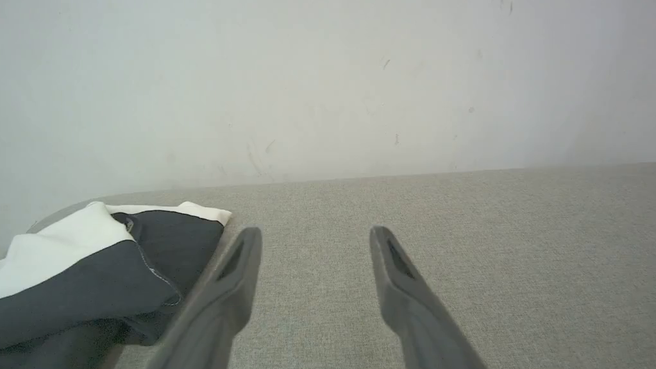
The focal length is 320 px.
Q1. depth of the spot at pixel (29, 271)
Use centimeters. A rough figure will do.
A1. 24 cm

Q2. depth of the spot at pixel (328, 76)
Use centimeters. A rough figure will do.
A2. 51 cm

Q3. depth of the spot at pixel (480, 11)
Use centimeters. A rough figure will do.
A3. 47 cm

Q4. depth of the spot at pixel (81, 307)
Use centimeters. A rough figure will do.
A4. 21 cm

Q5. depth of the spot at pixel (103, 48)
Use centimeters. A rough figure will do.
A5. 47 cm

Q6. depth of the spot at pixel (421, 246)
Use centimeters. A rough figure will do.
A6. 31 cm

